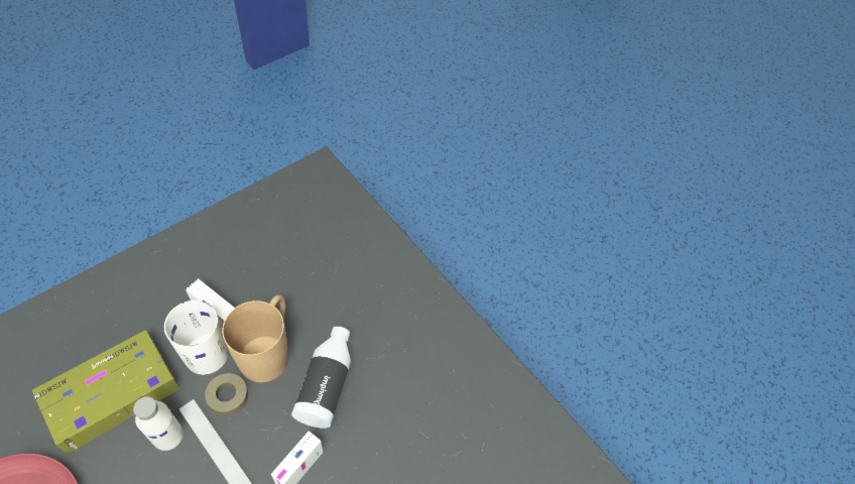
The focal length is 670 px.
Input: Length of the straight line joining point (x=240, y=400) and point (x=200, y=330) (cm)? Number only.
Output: 14.5
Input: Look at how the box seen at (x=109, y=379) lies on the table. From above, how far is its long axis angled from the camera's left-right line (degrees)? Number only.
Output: 36
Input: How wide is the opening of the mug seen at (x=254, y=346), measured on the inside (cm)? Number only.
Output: 8.9
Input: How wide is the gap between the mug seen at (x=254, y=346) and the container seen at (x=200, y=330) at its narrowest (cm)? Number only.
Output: 1.1
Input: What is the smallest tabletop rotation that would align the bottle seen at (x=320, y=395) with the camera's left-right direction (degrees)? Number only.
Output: 77
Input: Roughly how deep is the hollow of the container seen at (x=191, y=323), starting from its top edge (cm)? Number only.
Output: 11.4
